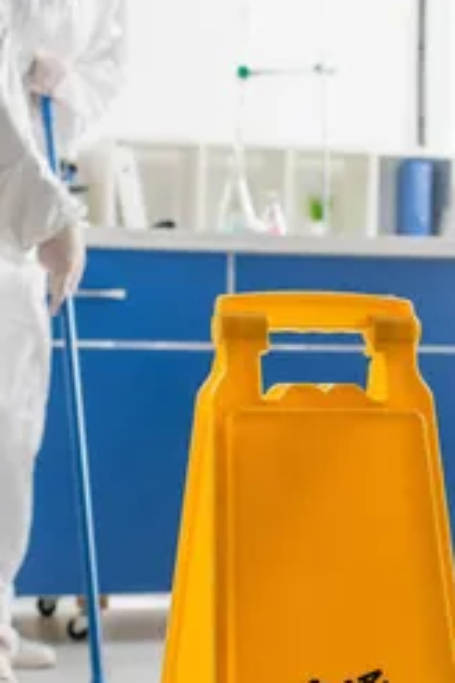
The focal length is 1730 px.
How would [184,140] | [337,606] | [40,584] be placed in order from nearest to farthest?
[337,606], [40,584], [184,140]

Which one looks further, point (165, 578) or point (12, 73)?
point (165, 578)

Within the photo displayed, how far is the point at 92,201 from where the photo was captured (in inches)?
145

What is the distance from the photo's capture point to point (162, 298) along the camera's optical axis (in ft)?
11.4

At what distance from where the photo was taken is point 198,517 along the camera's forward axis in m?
1.45

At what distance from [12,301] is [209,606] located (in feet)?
5.31

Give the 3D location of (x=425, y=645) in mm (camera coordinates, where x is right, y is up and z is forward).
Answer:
(158, -242, 1363)

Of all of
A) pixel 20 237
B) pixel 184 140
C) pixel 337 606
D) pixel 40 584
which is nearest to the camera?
pixel 337 606

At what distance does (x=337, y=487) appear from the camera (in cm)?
137

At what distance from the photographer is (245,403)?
1.37 meters

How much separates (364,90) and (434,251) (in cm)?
354

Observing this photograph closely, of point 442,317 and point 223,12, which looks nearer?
point 442,317

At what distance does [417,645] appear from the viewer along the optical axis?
1.36 m

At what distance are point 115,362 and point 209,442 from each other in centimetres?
206

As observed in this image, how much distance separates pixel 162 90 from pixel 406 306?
5438mm

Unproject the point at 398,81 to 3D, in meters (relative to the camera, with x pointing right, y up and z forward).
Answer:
(0.69, 1.05, 7.09)

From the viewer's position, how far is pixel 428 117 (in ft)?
23.3

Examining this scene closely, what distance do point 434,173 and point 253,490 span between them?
553 centimetres

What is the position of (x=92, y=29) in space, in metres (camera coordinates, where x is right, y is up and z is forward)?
(-0.24, 0.55, 3.13)

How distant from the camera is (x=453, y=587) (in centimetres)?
139

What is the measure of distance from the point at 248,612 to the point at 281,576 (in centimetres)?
4

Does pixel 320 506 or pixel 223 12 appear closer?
pixel 320 506

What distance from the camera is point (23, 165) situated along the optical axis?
260 cm
